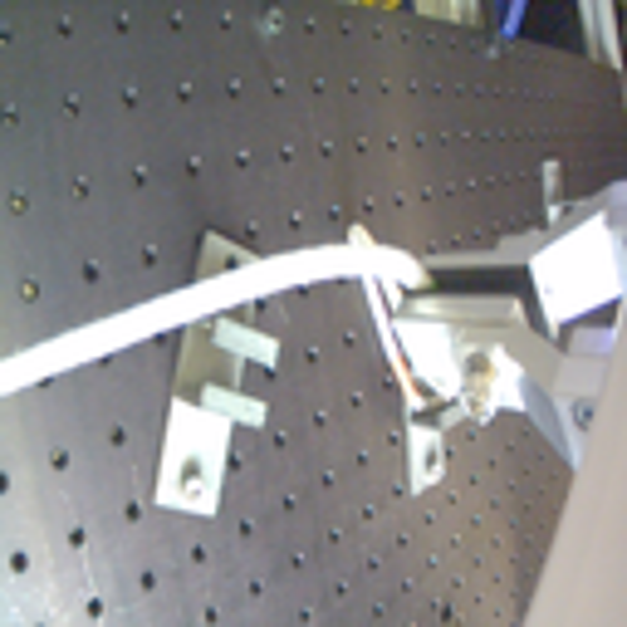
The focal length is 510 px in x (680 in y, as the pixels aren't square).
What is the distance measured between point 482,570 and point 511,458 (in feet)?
0.218

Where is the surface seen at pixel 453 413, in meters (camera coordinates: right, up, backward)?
(0.075, -0.040, -0.258)

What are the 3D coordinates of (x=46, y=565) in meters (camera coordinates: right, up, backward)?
(-0.098, -0.071, -0.168)

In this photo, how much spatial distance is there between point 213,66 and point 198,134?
0.082 ft

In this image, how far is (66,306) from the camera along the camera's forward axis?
17.5 cm

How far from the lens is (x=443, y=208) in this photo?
306mm

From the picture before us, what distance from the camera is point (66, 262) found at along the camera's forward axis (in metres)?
0.175

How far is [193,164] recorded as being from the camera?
0.211 metres

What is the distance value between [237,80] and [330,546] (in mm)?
175

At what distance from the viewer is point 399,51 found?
284mm

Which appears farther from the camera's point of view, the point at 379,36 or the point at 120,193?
the point at 379,36

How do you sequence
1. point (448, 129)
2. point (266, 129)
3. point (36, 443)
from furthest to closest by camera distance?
point (448, 129) > point (266, 129) > point (36, 443)

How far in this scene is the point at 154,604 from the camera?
0.637ft

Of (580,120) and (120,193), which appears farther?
(580,120)

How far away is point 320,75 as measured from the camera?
0.248 meters

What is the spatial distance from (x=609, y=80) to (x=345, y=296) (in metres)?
0.458

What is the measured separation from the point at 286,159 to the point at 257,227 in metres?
0.032

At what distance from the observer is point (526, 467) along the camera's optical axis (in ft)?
1.223

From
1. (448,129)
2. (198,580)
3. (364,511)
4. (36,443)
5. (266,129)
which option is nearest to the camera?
(36,443)

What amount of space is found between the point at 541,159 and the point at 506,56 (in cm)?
7.2

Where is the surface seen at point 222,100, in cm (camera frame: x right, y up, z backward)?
(-3.8, 6.9, -21.5)

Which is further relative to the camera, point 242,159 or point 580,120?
point 580,120

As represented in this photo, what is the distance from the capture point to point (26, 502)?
165mm
